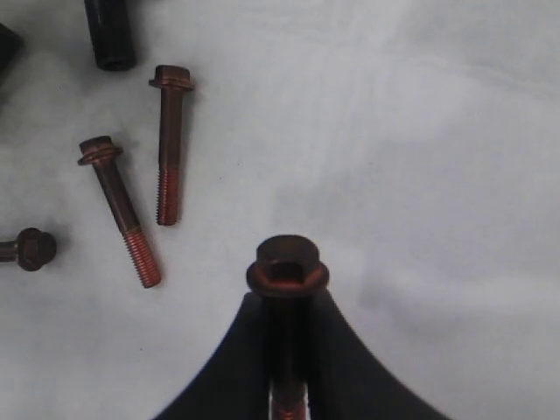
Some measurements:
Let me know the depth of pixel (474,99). That's 19.1 cm.
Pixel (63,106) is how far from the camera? Looks like 19.9 cm.
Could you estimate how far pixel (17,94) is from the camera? The camera is 20.0 cm from pixel (17,94).
